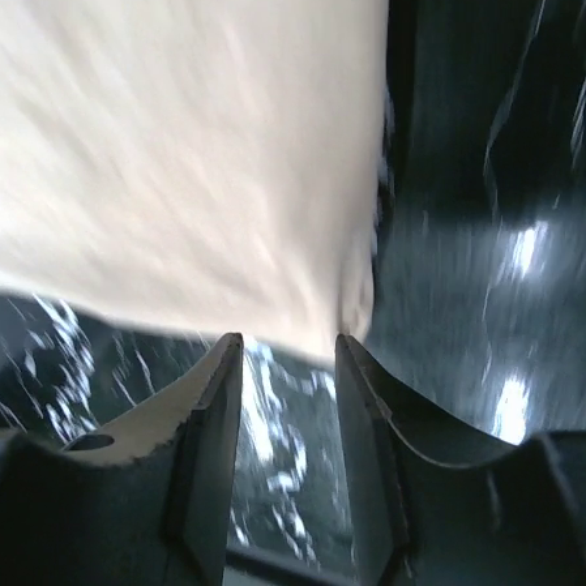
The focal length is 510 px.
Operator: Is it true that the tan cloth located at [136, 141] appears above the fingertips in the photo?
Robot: Yes.
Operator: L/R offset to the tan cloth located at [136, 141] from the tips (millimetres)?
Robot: Estimate: 57 millimetres left.
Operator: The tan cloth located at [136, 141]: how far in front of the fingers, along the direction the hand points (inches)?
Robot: Estimated 3.2 inches.
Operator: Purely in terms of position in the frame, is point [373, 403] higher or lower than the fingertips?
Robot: In the frame, point [373, 403] appears lower than the fingertips.
